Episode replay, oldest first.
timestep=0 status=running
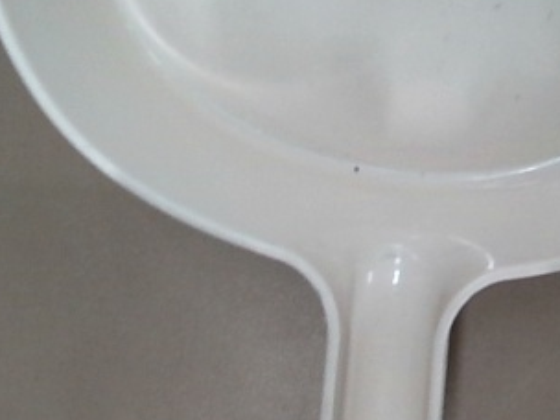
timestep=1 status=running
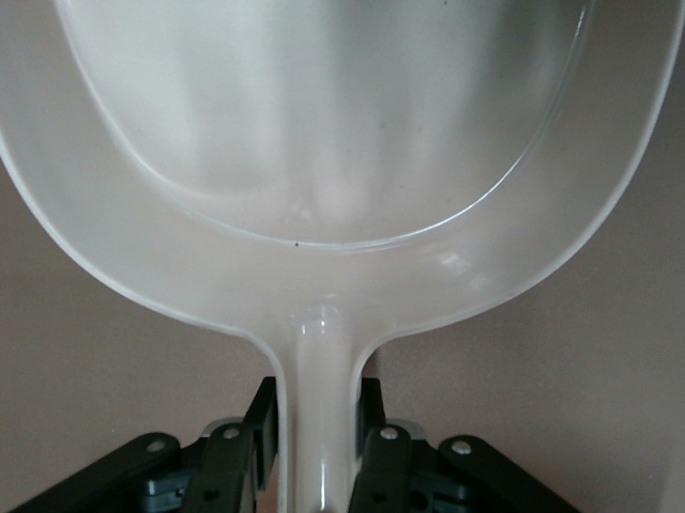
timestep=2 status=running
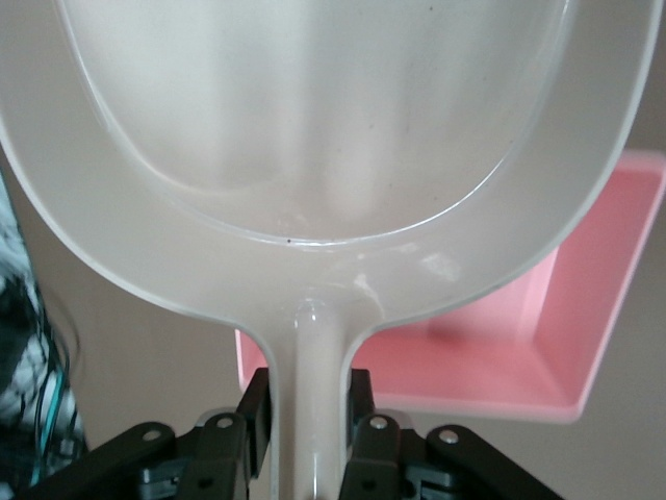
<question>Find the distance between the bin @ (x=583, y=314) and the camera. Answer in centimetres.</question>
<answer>36.9</answer>
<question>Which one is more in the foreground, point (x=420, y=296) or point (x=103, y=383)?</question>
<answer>point (x=420, y=296)</answer>
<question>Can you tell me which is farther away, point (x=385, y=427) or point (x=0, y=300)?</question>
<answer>point (x=0, y=300)</answer>
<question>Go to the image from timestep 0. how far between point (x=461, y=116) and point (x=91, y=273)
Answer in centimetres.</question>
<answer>13.3</answer>
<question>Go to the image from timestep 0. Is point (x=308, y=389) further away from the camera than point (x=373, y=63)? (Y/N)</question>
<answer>Y</answer>
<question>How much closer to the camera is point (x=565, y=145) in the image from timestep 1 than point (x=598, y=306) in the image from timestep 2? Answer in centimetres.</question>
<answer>19.3</answer>
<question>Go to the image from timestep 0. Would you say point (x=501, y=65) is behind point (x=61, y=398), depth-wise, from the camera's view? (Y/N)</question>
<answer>N</answer>
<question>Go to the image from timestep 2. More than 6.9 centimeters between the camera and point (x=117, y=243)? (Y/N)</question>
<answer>Y</answer>
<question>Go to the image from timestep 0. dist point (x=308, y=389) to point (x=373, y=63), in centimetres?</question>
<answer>11.2</answer>
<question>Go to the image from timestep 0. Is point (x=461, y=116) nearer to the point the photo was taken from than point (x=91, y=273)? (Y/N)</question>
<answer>Y</answer>
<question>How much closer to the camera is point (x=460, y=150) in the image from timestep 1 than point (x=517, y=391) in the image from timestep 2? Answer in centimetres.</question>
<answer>22.6</answer>
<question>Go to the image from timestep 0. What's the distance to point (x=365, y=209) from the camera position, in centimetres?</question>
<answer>20.2</answer>
